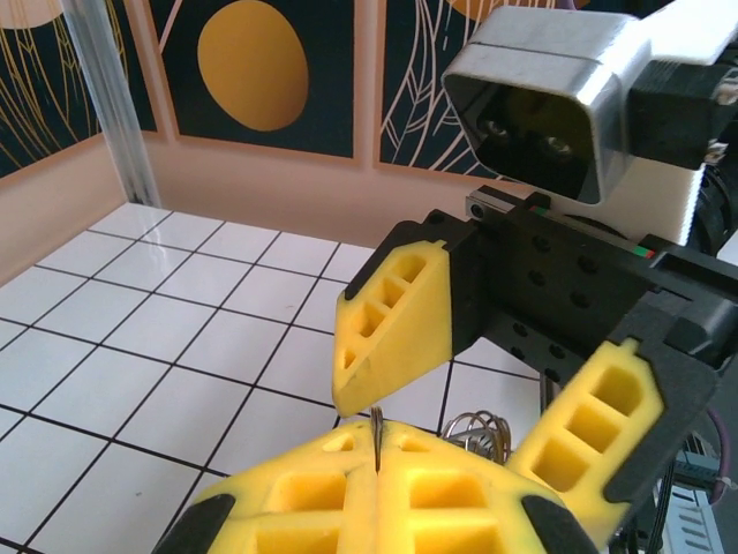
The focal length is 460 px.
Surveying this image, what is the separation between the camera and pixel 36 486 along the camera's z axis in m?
0.396

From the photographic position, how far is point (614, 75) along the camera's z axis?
9.1cm

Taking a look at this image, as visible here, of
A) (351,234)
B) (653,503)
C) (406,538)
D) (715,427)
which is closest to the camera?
(406,538)

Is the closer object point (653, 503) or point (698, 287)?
point (698, 287)

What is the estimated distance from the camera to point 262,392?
48.3 cm

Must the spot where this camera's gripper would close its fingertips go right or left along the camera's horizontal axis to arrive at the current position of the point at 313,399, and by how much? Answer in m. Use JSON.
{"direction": "left", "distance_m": 0.058}

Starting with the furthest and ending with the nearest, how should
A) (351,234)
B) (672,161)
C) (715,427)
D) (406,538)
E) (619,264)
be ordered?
1. (351,234)
2. (715,427)
3. (619,264)
4. (672,161)
5. (406,538)

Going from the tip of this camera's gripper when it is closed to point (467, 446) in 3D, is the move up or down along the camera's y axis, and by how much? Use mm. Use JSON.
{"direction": "down", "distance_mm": 124}

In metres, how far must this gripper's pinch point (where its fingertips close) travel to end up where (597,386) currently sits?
0.063

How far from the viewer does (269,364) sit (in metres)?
0.514

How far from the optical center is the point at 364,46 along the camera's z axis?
1.977ft

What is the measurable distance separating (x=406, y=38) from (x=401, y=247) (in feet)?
1.695

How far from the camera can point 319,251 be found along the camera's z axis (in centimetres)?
69.4

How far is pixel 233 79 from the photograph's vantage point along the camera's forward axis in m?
0.685

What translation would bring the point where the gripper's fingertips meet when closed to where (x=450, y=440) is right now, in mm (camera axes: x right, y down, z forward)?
(80, 122, 350)

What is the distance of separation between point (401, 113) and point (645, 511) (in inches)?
21.03

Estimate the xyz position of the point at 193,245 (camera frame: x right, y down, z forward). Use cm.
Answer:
(-26.6, -5.2, 69.6)

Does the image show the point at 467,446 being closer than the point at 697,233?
No

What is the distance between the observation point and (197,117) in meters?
0.739

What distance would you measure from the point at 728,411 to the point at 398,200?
1.597 feet

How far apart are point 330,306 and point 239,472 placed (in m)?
0.239

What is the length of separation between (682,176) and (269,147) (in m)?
0.687

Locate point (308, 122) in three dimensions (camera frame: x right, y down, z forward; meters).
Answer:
(-0.088, -0.237, 0.689)

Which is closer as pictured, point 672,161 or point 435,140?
point 672,161

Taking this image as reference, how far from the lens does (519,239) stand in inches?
6.09

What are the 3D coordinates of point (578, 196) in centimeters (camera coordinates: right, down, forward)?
(5.4, -2.1, 11.6)
